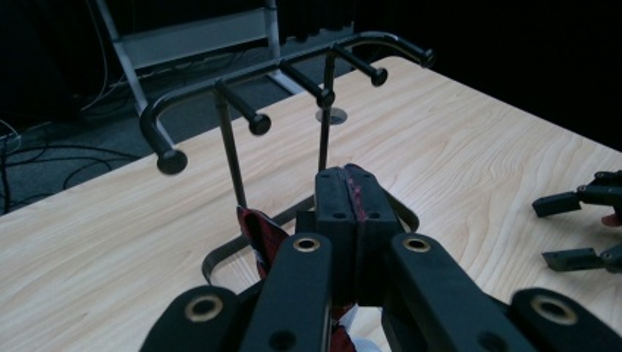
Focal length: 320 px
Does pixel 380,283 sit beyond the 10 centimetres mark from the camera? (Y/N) N
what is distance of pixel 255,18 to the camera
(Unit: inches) Looks like 64.3 inches.
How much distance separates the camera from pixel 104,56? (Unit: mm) Estimated at 1602 millimetres.
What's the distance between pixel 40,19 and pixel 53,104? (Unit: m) The distance is about 0.448 metres.
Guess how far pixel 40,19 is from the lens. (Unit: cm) That's 141.1 centimetres.
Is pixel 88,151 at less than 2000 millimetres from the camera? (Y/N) Y
